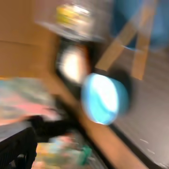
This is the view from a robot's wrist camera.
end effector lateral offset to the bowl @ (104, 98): 0.4in to the left
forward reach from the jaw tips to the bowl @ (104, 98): 11.9in
